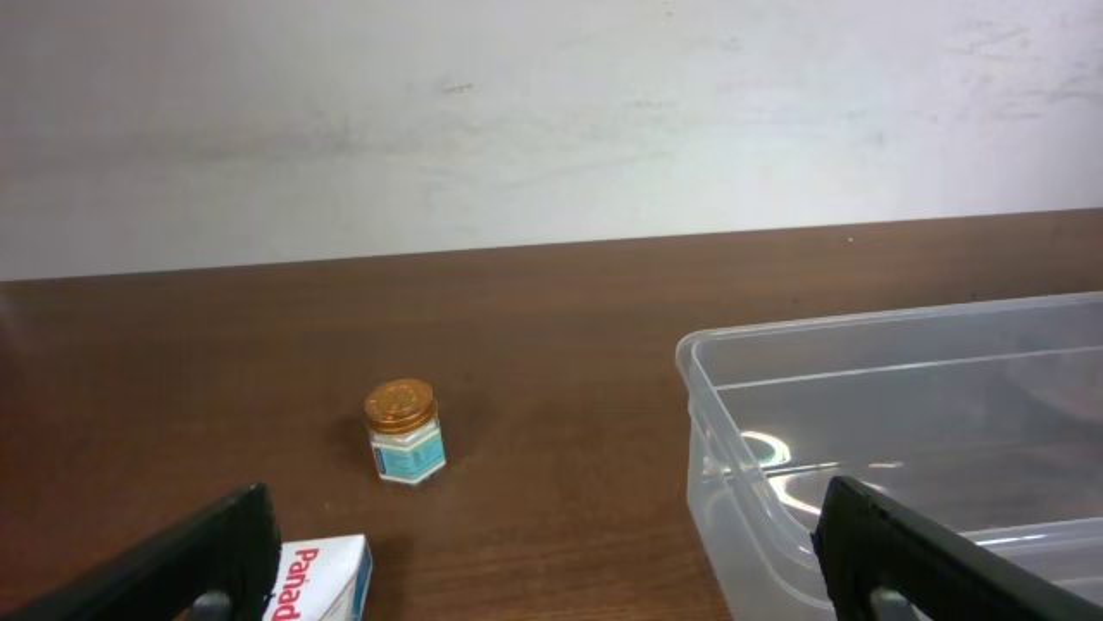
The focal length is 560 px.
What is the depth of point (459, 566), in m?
0.277
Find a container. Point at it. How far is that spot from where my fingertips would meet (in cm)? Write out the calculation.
Where the fingertips would meet: pixel (547, 509), depth ~ 9.5 cm
Container: pixel (400, 406), depth ~ 30.8 cm
Ahead = object depth - fingertip depth = 30.8 - 9.5 = 21.3 cm
Right of the fingertips ~ -8.3 cm
Down from the fingertips ~ 1.8 cm
Straight-line distance = sqrt(ahead**2 + right**2 + down**2) = sqrt(21.3**2 + (-8.3)**2 + 1.8**2) = 22.9 cm
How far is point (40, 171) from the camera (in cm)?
54.8
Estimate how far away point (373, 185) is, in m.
0.583
